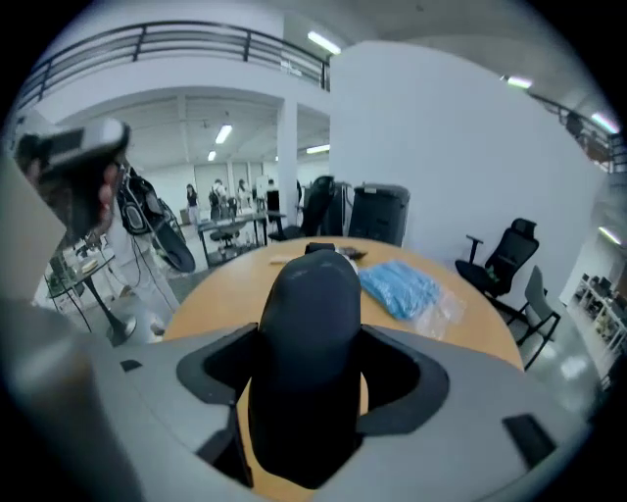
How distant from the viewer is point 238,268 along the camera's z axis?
49.5 cm

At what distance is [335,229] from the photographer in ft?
6.56

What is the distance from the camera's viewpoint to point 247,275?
46.1 cm

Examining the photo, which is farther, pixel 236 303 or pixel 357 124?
pixel 357 124

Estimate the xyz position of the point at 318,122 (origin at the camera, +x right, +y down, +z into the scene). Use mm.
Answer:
(147, -2991, 2749)

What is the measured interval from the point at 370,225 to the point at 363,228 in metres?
0.09

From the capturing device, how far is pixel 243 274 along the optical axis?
0.46m

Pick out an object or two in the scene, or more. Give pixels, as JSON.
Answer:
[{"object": "case", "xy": [309, 295]}]

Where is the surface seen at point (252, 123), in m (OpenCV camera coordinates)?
(-1.320, -2.840, 2.502)

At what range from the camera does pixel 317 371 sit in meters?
0.09

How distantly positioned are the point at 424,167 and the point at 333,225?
1.35m

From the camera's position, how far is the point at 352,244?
2.241ft

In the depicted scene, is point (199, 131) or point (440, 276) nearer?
point (440, 276)

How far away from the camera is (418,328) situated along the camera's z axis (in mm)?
272

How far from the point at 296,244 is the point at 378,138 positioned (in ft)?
6.51

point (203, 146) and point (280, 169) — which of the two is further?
point (203, 146)

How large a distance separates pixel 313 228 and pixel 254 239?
5.578 feet

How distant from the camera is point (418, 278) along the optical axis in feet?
1.25
